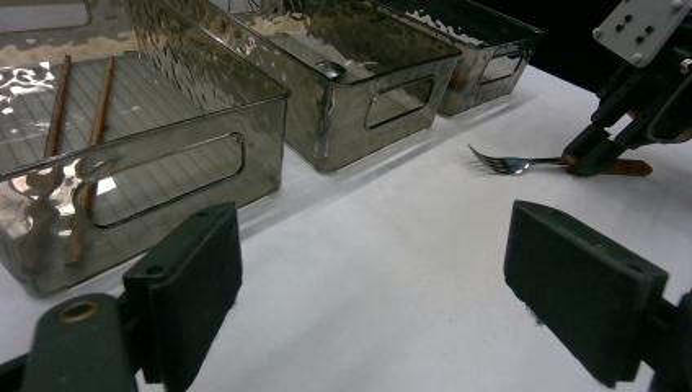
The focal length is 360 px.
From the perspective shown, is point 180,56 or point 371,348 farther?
point 180,56

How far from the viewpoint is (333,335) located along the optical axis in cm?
18.4

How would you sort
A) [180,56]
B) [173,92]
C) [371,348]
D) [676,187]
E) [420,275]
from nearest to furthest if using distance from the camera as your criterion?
[371,348], [420,275], [180,56], [173,92], [676,187]

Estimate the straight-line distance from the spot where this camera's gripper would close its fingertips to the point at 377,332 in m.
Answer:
0.10

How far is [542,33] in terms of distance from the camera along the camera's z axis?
1.334 ft

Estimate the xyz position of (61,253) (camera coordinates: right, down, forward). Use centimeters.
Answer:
(-13.2, 2.7, 16.2)

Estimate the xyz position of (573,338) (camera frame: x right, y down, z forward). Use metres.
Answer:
(0.048, 0.030, 0.075)

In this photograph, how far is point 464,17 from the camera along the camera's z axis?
0.47 m

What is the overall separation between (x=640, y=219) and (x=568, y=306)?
1.008 ft

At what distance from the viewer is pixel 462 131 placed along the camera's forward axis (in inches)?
14.38

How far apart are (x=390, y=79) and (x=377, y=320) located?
167mm

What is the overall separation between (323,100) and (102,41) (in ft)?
0.87

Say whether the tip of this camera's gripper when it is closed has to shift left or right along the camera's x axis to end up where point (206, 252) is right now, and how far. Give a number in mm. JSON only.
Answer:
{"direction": "left", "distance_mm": 40}

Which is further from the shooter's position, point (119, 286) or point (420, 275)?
point (420, 275)

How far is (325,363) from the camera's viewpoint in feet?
0.57

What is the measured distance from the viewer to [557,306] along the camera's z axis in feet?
0.26

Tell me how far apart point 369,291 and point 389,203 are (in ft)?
0.26

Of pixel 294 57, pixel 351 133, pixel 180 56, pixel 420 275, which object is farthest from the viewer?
pixel 180 56

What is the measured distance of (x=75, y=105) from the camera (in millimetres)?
288

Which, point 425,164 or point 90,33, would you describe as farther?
point 90,33

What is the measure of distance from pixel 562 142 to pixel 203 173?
36.4 centimetres

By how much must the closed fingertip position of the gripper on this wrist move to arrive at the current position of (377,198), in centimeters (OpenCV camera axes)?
(1.5, -0.6, 15.5)

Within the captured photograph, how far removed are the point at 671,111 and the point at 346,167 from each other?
0.815ft

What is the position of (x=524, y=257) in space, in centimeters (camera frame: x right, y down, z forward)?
(4.5, 1.5, 8.9)

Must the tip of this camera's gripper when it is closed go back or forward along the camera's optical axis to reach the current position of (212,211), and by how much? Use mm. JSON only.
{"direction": "back", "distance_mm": 22}

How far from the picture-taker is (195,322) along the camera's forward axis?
0.07m

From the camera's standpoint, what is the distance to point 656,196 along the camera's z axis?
0.33 meters
